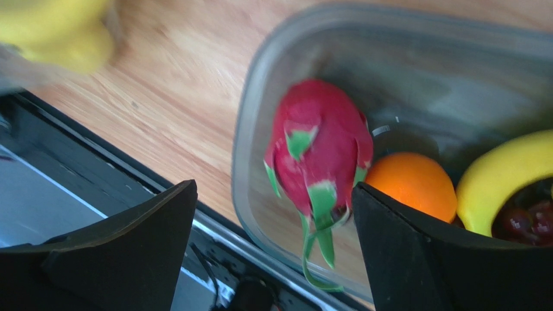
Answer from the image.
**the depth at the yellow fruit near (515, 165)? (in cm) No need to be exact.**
Seen from the camera, the yellow fruit near (515, 165) lies at a depth of 21 centimetres.

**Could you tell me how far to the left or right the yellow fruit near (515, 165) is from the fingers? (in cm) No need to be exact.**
The TCP must translate sideways to align with the yellow fruit near (515, 165), by 18 centimetres to the right.

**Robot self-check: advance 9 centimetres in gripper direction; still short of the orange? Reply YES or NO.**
NO.

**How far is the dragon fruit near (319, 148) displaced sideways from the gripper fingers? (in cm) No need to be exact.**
The lateral shift required before the jaws line up with the dragon fruit near (319, 148) is 4 centimetres to the right.

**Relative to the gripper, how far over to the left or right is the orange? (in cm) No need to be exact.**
With respect to the gripper tips, the lateral displacement of the orange is 11 centimetres to the right.

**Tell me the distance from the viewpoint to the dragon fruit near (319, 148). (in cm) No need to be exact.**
The estimated depth of the dragon fruit near (319, 148) from the camera is 21 centimetres.

